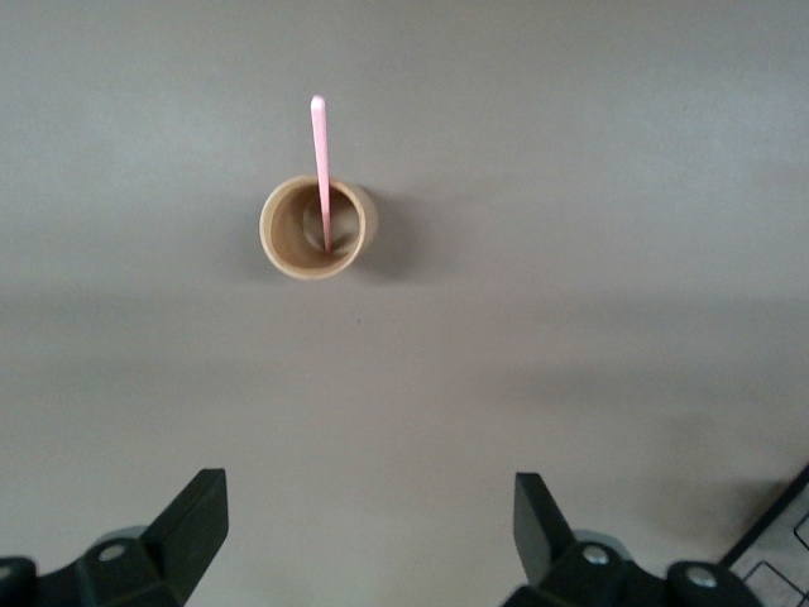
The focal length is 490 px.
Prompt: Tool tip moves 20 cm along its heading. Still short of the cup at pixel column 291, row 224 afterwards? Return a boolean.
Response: true

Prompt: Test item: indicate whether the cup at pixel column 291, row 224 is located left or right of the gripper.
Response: Confirmed: left.

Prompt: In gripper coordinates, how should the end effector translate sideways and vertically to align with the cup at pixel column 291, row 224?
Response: It's 9.3 cm to the left and 10.0 cm up.

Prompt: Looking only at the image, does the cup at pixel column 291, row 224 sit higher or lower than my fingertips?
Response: In the image, the cup at pixel column 291, row 224 appears higher than the fingertips.

